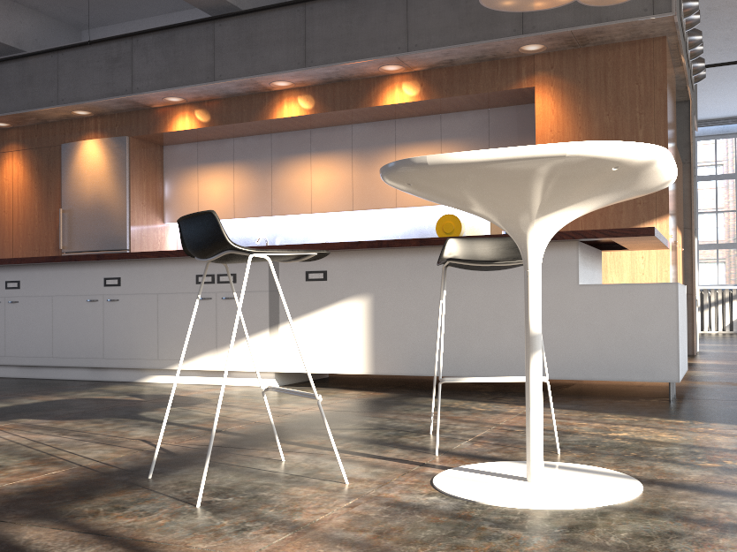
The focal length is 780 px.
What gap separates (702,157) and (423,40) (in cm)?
996

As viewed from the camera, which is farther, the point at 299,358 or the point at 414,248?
the point at 299,358

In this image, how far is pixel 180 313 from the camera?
5675mm

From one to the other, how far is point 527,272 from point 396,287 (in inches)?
103

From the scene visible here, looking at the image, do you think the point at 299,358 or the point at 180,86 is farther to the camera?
the point at 180,86

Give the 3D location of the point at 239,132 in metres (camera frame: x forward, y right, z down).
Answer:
(8.50, -1.39, -1.54)

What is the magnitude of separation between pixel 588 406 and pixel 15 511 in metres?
2.91

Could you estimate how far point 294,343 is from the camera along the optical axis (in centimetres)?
527

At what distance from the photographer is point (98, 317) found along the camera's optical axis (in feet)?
19.7

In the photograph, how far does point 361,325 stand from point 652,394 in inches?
72.4

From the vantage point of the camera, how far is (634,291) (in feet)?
14.3

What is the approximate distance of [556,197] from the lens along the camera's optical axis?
2.16 m

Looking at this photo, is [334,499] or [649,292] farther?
[649,292]

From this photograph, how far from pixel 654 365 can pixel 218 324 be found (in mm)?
2922

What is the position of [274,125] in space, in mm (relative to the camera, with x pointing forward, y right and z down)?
(8187, -976, -1557)

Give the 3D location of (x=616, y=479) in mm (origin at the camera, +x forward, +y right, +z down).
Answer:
(2359, 758, 621)

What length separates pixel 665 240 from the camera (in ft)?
16.2

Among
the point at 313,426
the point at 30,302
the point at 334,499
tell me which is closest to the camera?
the point at 334,499

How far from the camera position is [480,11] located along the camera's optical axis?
649 centimetres

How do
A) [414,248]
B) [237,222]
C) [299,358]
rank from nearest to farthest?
[414,248], [299,358], [237,222]

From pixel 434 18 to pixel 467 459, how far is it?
4849 millimetres

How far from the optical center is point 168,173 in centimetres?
911

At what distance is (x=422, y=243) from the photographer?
15.7ft
